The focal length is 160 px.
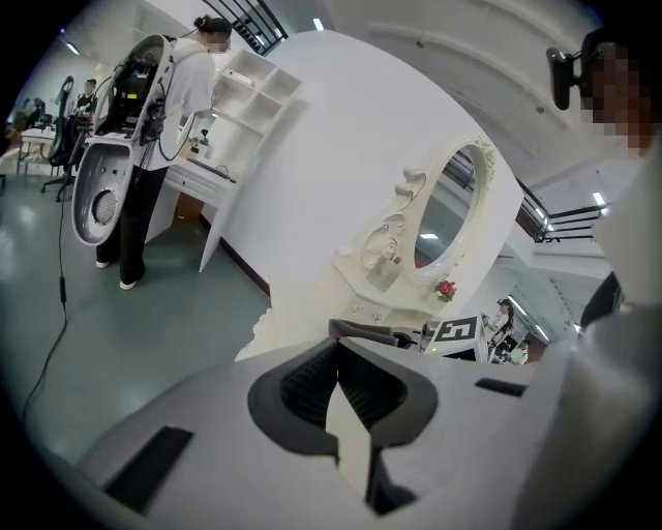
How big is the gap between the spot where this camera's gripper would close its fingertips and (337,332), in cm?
17.4

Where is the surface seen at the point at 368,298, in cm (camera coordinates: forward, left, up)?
(31.4, -7.3, -7.6)

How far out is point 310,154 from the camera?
1.22 m

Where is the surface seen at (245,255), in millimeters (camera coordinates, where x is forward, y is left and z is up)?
(1498, 909, 70)

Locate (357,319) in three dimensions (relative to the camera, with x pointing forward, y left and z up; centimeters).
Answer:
(34.2, -5.5, -13.1)

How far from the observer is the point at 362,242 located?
391mm

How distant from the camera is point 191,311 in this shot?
0.84 meters

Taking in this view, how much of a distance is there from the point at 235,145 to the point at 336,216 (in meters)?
1.56

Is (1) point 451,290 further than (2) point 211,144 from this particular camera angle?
No

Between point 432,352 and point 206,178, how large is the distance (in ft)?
4.53

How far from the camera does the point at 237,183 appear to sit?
1.21m

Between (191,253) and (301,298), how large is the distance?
1572 millimetres

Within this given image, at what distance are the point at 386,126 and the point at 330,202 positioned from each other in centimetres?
82.3

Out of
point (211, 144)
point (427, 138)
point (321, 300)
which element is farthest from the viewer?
point (211, 144)

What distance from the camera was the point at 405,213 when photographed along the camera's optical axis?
403mm

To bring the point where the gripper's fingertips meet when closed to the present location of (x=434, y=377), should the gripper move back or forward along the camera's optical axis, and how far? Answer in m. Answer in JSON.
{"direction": "back", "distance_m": 0.058}

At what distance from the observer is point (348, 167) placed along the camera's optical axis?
1.16 m

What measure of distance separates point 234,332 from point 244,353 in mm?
783

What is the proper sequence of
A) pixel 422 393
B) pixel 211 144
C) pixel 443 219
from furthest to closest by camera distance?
pixel 443 219, pixel 211 144, pixel 422 393

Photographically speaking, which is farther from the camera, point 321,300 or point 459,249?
point 459,249

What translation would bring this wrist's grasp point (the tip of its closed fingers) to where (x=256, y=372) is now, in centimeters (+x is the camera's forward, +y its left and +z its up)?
(-5.0, 4.4, 0.2)

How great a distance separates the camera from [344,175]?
117.6 cm

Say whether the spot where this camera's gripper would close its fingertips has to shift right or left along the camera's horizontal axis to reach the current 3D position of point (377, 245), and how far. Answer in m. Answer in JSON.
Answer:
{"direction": "right", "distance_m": 0.110}

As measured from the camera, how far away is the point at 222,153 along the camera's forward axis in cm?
146.5

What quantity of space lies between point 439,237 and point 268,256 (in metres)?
3.25

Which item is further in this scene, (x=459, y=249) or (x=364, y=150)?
(x=364, y=150)

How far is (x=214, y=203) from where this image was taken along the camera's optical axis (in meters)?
0.92
